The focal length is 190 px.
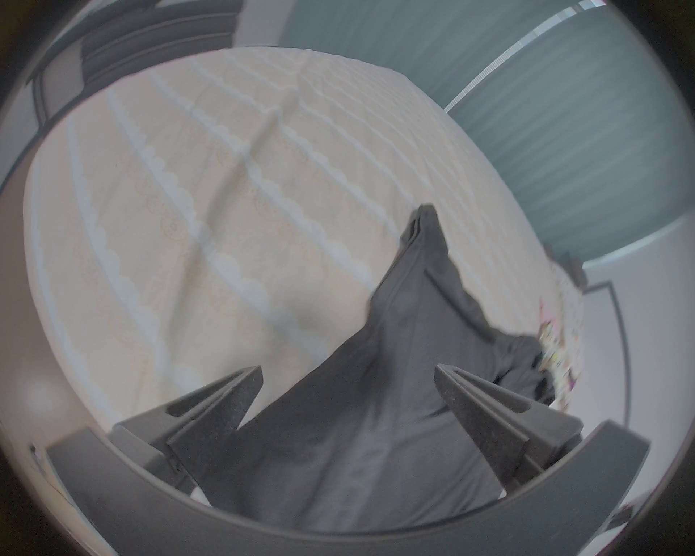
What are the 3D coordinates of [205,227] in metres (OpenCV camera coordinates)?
(-0.107, -0.038, 0.119)

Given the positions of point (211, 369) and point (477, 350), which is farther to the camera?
point (477, 350)

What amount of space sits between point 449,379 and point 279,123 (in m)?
0.286

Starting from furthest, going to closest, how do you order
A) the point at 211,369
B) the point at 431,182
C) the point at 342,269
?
the point at 431,182
the point at 342,269
the point at 211,369

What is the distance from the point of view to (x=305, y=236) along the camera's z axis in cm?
15.7

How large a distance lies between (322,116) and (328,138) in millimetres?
56

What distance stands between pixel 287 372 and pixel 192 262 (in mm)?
103

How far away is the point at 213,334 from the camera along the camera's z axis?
106 mm

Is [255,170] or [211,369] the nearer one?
[211,369]

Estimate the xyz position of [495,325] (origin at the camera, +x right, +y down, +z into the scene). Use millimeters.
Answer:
(253, 81, 263)

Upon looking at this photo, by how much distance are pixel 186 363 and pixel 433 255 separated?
0.257 meters

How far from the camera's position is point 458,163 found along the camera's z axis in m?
0.422

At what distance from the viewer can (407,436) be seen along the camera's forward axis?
138mm

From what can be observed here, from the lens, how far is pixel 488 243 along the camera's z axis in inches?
13.34

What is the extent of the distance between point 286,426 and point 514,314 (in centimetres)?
45.9

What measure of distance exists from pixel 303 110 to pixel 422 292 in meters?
0.288

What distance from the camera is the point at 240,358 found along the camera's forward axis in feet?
0.362

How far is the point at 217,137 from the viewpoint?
0.460 feet

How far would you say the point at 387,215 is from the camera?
0.208m

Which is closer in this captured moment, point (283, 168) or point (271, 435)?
point (271, 435)

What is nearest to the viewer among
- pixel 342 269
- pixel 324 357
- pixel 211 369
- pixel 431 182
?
pixel 211 369

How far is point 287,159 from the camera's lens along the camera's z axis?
171 mm

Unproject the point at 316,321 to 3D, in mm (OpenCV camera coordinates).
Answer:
(-23, 33, 140)
